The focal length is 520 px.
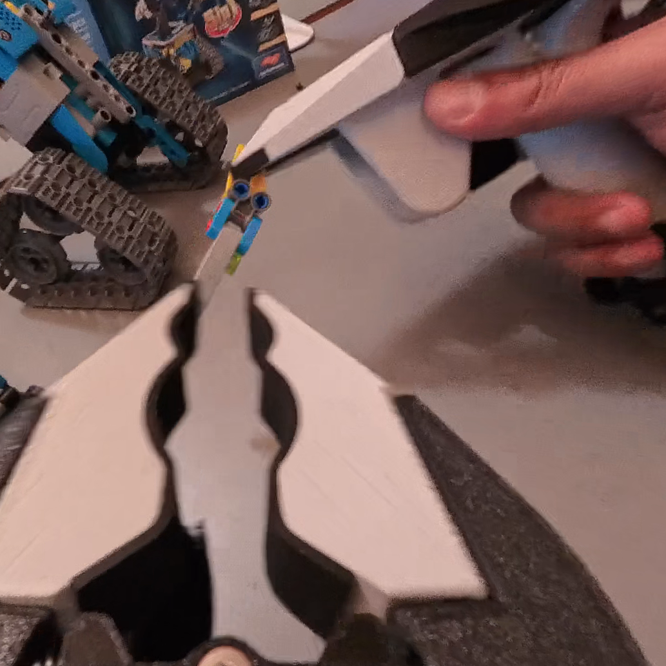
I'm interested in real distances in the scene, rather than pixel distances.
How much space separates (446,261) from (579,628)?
23.1 cm

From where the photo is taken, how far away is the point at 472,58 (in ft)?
0.58

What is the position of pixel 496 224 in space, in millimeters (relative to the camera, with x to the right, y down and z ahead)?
(82, -57, 299)

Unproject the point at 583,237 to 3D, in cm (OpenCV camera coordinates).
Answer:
(8.2, -3.2, 19.9)

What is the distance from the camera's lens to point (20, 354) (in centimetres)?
26.7

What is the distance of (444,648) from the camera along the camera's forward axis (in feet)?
0.20

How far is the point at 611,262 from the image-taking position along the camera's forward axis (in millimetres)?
200

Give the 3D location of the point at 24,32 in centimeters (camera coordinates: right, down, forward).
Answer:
(-15.0, -14.6, 22.9)

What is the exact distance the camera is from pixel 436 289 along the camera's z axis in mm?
272

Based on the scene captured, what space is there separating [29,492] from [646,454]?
20.7 centimetres

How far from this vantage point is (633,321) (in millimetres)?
249

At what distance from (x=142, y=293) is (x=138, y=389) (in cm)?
20.7

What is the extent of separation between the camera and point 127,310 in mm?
283

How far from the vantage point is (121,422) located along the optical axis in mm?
82

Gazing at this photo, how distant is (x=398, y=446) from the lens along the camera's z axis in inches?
3.46
